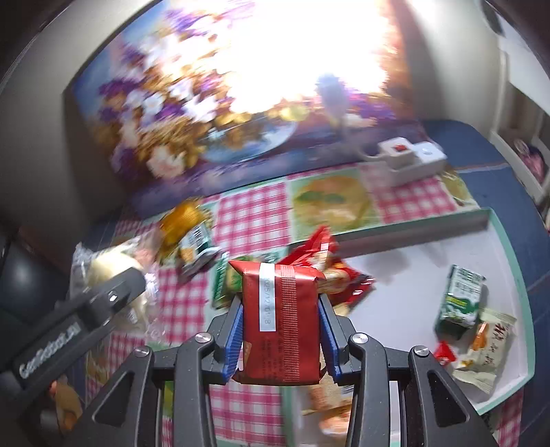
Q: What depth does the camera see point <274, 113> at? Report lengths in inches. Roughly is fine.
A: 11
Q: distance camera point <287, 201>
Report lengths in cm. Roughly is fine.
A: 31
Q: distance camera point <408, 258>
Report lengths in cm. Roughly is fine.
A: 21
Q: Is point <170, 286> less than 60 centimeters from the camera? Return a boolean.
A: True
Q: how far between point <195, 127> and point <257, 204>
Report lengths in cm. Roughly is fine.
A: 17
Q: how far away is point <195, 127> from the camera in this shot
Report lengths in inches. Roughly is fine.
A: 11
